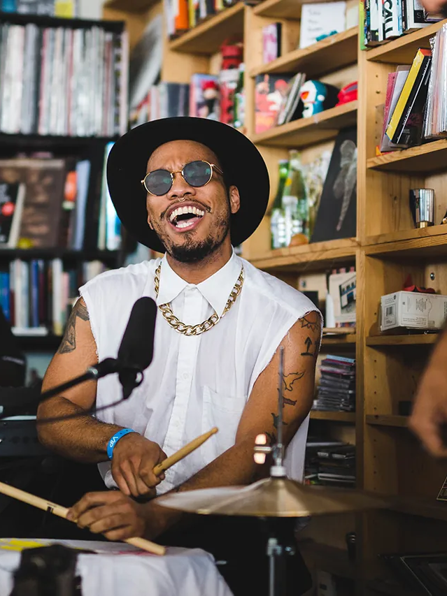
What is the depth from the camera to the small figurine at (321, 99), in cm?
311.9
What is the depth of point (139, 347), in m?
1.408
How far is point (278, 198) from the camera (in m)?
3.297
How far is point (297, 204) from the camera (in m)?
3.289
